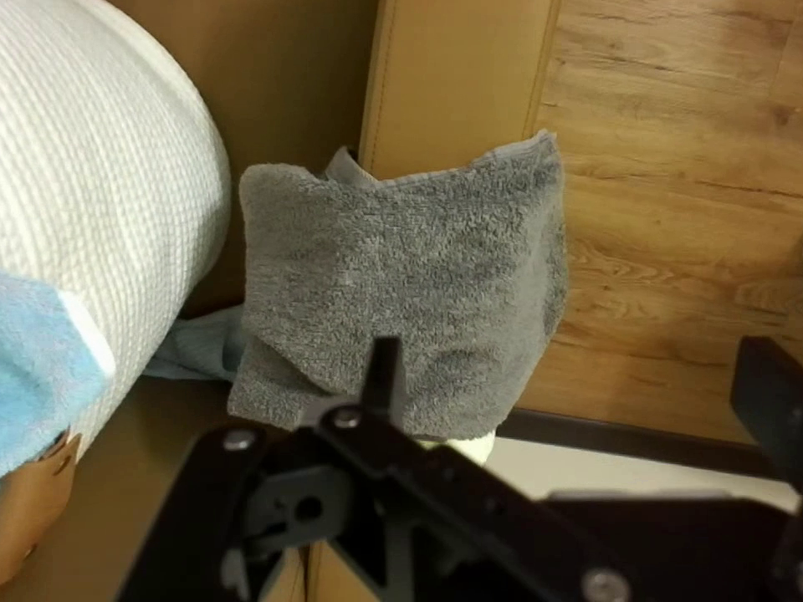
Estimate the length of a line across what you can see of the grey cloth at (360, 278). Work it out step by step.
Physical span ≈ 22.8 cm
Edge pixels: (247, 272), (567, 289)
Apparent span = √((567 - 247)² + (289 - 272)²) = 320 px
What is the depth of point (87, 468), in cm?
51.6
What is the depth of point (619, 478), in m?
1.10
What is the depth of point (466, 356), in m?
0.38
